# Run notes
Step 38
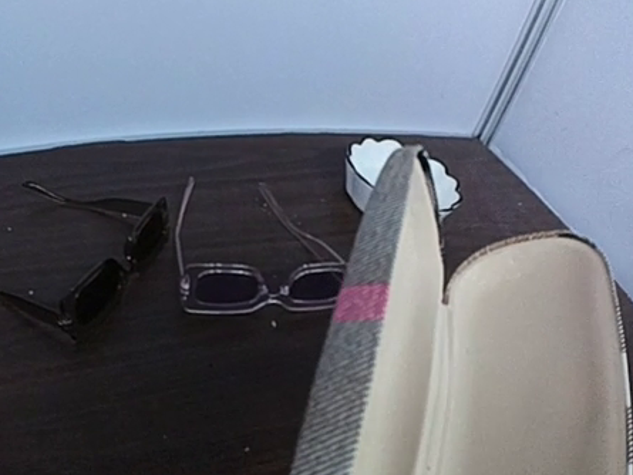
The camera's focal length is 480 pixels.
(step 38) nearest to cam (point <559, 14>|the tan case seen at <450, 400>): the tan case seen at <450, 400>
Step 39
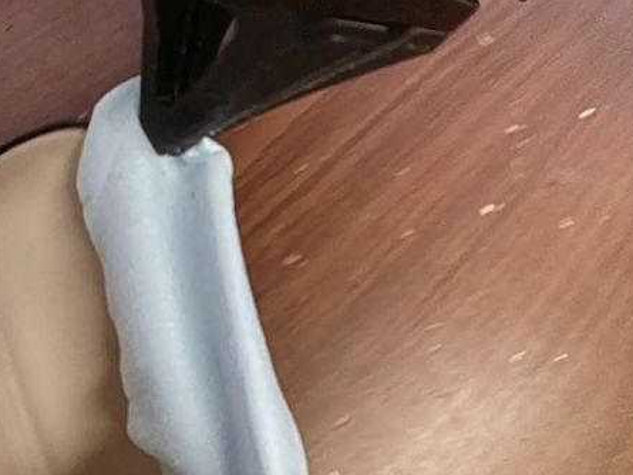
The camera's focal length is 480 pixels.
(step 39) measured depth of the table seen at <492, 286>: 18.1 centimeters
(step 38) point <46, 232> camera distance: 38.5 centimeters
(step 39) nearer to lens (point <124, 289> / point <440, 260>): point <124, 289>
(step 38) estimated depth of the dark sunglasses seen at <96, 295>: 32.0 centimeters
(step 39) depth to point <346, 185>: 18.0 centimeters
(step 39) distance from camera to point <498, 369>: 17.0 centimeters
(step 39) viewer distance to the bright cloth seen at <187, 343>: 10.8 centimeters
